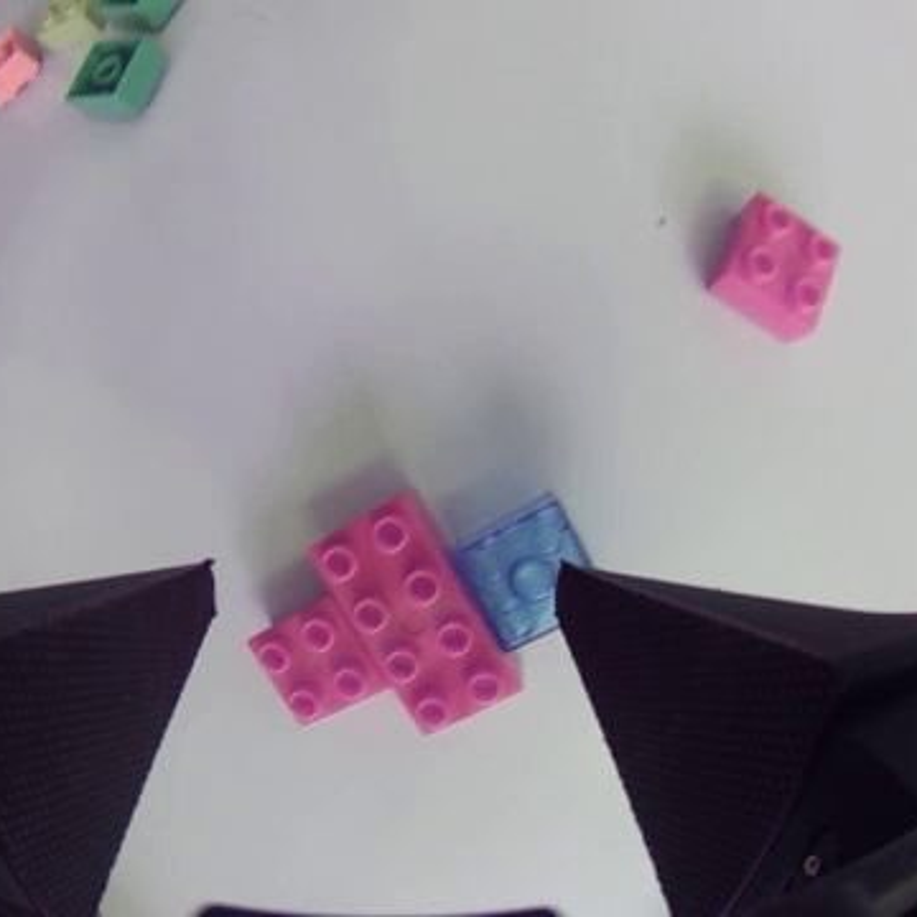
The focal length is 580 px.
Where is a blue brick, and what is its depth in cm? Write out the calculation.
Pixel: (523, 571)
Edge pixels: (479, 604), (582, 542)
Span in the image = √((582 − 479)² + (604 − 542)²) = 120 px
Actual span ≈ 3.1 cm
Depth = focal length × actual span ÷ span in the image = 580 × 3.1 ÷ 120 = 15.0 cm
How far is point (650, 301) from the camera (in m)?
0.155
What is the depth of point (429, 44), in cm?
17.2
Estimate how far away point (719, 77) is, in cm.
15.1
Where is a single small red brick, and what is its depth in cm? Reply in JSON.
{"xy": [773, 268], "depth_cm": 12.7}
